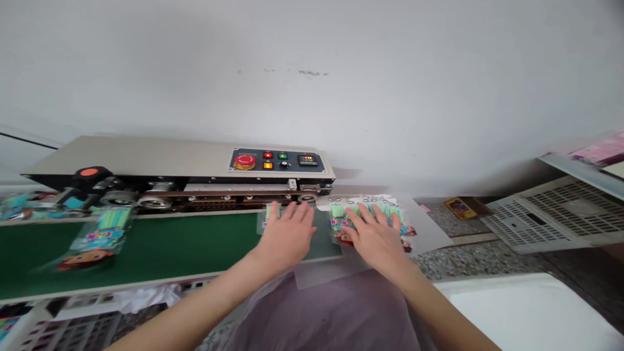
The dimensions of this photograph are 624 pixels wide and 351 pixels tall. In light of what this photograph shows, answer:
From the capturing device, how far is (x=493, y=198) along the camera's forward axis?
1.314 metres

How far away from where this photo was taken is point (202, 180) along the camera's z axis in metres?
0.330

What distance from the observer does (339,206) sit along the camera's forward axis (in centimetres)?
40.7

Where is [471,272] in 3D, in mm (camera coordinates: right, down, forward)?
(921, 747, 915)

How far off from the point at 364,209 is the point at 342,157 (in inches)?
23.48

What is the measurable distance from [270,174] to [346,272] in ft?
0.983

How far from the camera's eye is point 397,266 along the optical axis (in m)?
0.234

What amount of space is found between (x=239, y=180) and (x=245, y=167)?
4.1cm

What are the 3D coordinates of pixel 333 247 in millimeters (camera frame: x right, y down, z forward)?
(46, 207, 342)

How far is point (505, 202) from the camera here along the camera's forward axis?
118.1 centimetres

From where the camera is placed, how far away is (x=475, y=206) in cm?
132.2

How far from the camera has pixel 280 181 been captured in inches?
14.64

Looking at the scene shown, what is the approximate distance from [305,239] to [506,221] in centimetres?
176.7

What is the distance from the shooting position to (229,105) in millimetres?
477

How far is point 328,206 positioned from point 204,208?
11.42 inches

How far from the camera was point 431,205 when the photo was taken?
1289 mm

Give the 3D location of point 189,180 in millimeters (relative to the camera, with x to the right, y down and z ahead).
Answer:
(-258, 15, 332)
